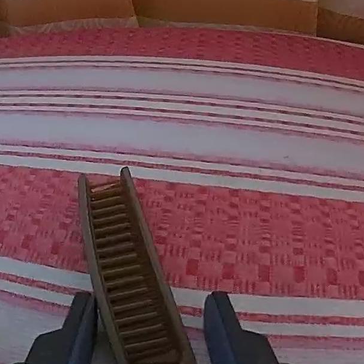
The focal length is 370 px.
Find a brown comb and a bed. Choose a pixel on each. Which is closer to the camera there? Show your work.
Brown comb: at (137, 305), depth ≈ 11.2 cm
Bed: at (323, 227), depth ≈ 14.7 cm
Comparison: 11.2 < 14.7
Closer to the camera: brown comb
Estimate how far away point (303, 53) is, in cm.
24.4
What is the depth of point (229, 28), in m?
0.272
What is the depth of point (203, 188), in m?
0.166
